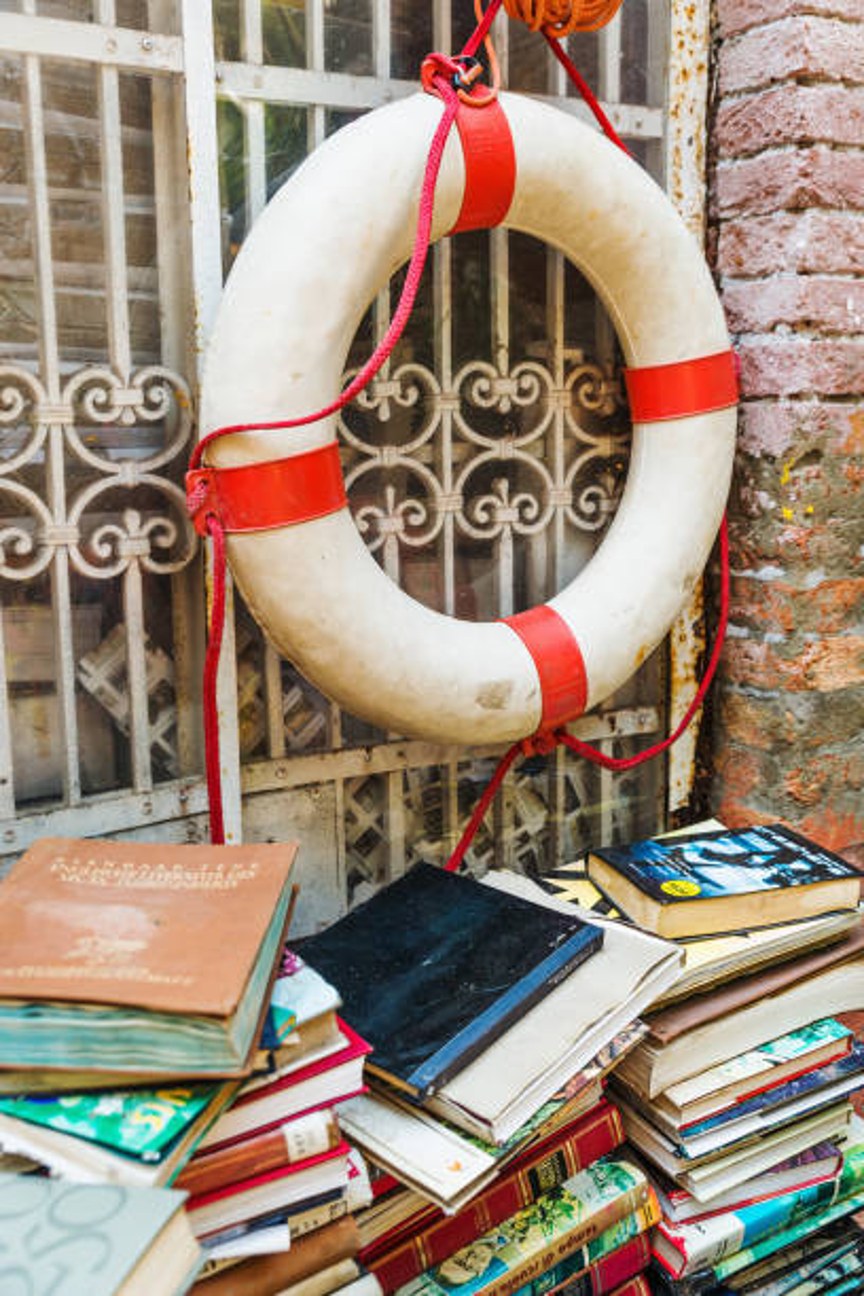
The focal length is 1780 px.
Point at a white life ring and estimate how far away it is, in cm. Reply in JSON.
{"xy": [303, 373], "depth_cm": 187.0}
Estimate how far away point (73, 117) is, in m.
1.94
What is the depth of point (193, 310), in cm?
199.4
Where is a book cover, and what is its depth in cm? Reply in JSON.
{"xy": [443, 968], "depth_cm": 184.5}
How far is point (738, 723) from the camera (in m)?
2.34
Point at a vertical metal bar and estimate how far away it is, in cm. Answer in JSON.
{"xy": [54, 394], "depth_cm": 193.3}
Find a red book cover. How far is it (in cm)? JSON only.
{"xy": [496, 1197], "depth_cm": 179.3}
